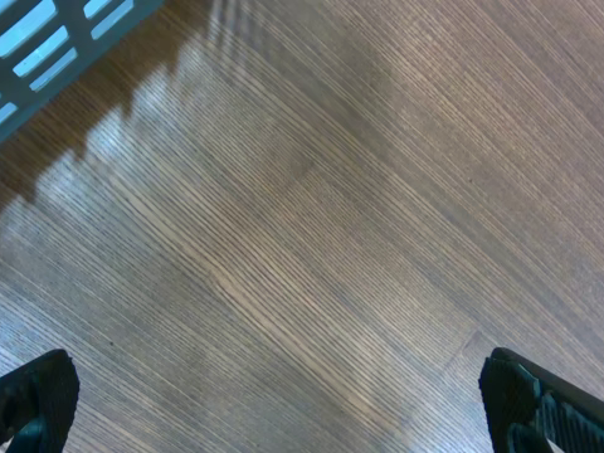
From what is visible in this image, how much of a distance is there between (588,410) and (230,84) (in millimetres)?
239

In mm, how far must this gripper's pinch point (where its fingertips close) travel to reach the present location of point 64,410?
49

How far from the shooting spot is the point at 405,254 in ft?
0.919

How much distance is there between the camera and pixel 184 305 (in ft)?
0.787

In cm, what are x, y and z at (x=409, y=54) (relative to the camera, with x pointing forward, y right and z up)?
(28.9, 7.5, 12.0)

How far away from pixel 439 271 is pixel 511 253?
0.198 ft

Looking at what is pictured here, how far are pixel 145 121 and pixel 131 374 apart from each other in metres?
0.149

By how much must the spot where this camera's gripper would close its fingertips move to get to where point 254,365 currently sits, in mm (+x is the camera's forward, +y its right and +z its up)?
(154, -23, -51)

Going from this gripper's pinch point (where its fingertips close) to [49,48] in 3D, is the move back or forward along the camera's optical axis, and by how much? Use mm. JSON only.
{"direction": "forward", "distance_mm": 67}

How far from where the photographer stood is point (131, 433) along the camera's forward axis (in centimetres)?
22.9

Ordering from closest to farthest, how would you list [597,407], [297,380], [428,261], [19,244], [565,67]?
[597,407]
[19,244]
[297,380]
[428,261]
[565,67]

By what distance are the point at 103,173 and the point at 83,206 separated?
0.023m

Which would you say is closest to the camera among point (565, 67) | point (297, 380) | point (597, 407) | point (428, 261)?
point (597, 407)

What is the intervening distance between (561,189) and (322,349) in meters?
0.220

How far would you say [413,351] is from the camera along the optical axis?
0.278m

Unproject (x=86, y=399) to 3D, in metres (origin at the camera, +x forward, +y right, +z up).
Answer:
(0.224, -0.123, -0.098)

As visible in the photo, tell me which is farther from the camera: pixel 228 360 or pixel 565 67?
pixel 565 67

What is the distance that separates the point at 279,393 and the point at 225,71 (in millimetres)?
204

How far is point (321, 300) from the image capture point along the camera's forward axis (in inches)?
10.34

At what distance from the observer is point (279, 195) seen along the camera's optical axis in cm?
25.9

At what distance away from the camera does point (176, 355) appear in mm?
237

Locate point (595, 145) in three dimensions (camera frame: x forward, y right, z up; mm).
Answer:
(328, 229, 63)

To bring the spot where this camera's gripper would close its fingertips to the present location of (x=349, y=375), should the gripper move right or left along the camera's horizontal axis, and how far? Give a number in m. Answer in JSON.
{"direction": "right", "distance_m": 0.036}

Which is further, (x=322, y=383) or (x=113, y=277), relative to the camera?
(x=322, y=383)

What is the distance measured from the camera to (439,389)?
28.2 cm

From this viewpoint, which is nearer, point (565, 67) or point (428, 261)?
point (428, 261)

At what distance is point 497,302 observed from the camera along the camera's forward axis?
0.298 m
